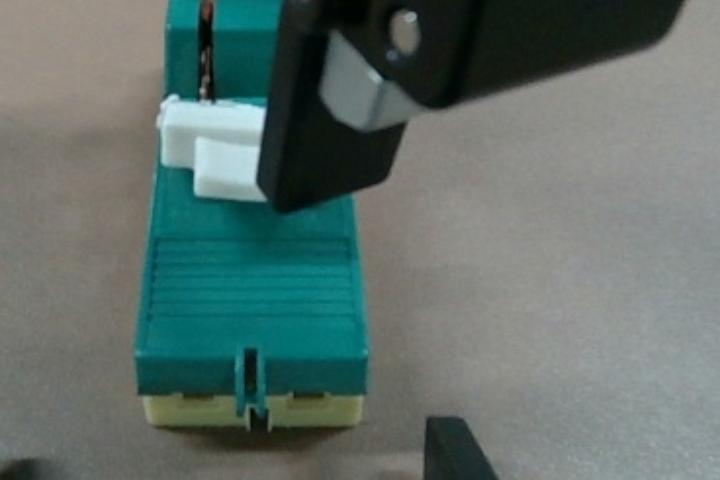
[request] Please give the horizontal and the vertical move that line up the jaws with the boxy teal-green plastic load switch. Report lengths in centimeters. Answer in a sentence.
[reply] The in-plane displacement between the gripper axis and the boxy teal-green plastic load switch amounts to 1.1 cm right and 3.7 cm up.
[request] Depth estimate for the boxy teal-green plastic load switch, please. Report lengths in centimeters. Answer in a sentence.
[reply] The camera depth at the boxy teal-green plastic load switch is 14.1 cm.
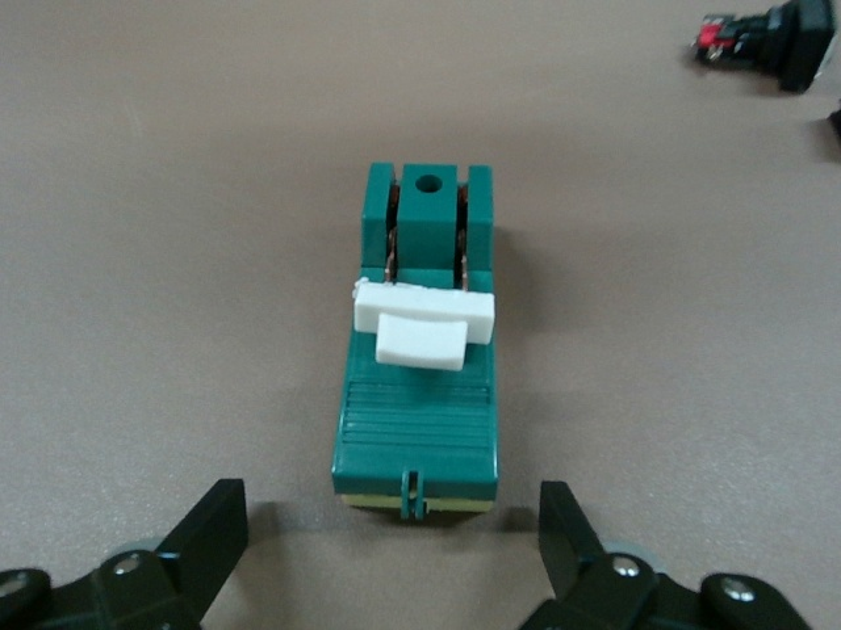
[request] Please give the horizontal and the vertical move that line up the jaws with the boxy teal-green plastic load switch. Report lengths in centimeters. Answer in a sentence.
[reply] The in-plane displacement between the gripper axis and the boxy teal-green plastic load switch amounts to 0.8 cm right and 3.4 cm up.
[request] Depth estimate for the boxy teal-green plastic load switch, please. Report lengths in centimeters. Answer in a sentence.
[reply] The camera depth at the boxy teal-green plastic load switch is 13.5 cm.
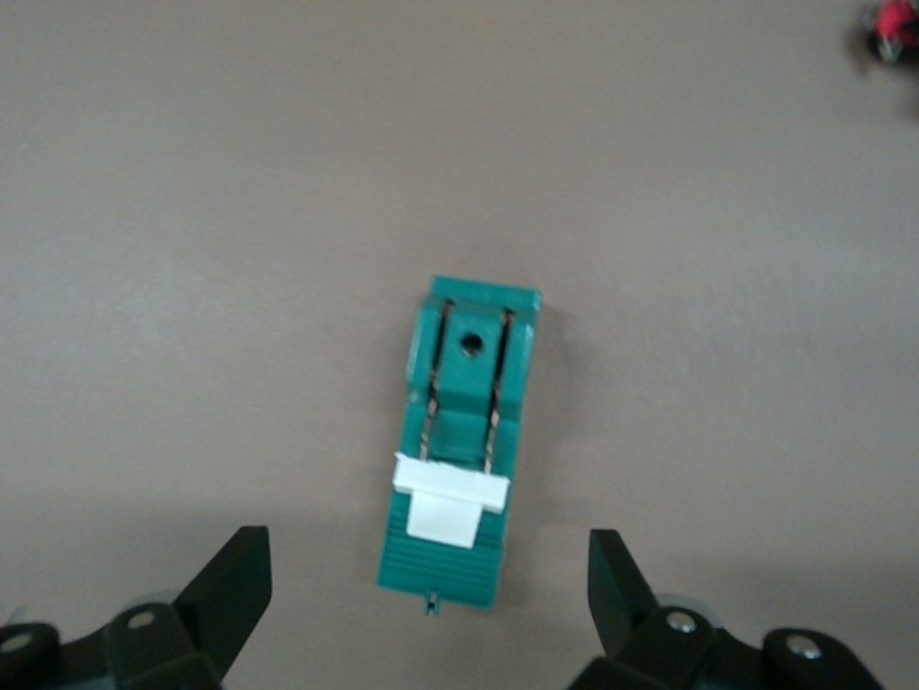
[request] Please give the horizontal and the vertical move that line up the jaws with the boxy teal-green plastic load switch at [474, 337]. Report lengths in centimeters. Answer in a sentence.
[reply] The in-plane displacement between the gripper axis and the boxy teal-green plastic load switch amounts to 1.4 cm right and 6.4 cm up.
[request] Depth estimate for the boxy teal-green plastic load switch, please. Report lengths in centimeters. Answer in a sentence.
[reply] The camera depth at the boxy teal-green plastic load switch is 19.6 cm.
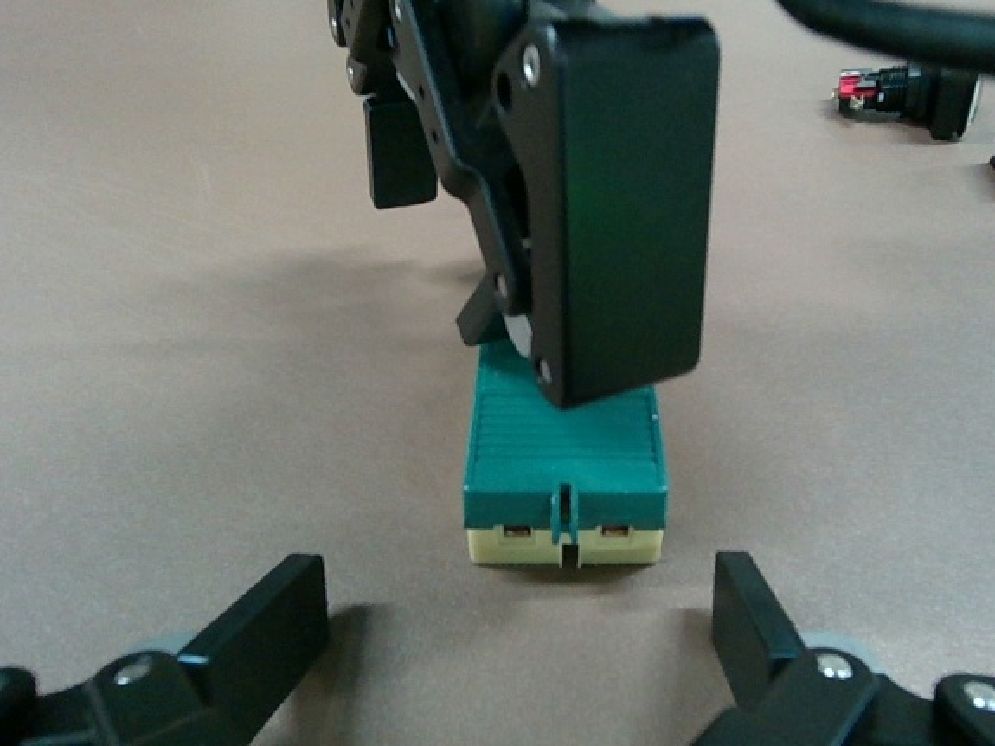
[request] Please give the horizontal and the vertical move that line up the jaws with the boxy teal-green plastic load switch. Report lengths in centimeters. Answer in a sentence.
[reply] The in-plane displacement between the gripper axis and the boxy teal-green plastic load switch amounts to 1.1 cm right and 3.4 cm up.
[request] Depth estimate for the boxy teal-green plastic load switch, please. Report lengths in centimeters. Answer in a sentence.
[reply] The camera depth at the boxy teal-green plastic load switch is 14.0 cm.
